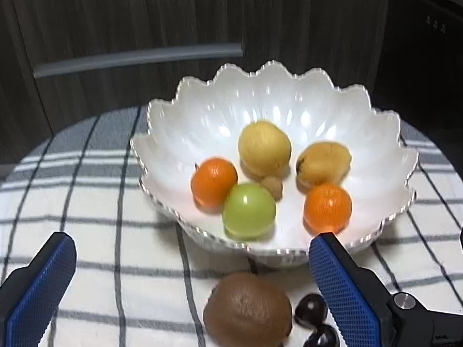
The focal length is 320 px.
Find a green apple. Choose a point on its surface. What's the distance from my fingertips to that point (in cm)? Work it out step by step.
Where the fingertips would meet: pixel (191, 231), depth ≈ 13.1 cm
Green apple: pixel (249, 211), depth ≈ 25.5 cm
Ahead = object depth - fingertip depth = 25.5 - 13.1 = 12.4 cm
Right of the fingertips ≈ 4.7 cm
Down from the fingertips ≈ 1.7 cm
Total distance = √(ahead² + right² + down²) = √(12.4² + 4.7² + 1.7²) = 13.4 cm
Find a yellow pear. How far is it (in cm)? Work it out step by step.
Pixel: (264, 149)
Opposite edges: (263, 178), (266, 120)
Apparent span = √((266 - 263)² + (178 - 120)²) = 58 px
Real span ≈ 5.9 cm
Distance from the camera = focal length × real span / apparent span = 320 × 5.9 / 58 = 32.6 cm
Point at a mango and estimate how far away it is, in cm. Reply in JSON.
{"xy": [323, 165], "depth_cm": 29.5}
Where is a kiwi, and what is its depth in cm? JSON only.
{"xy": [247, 313], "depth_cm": 18.7}
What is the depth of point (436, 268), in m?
0.225
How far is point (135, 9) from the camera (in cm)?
72.6
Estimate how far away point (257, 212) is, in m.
0.255
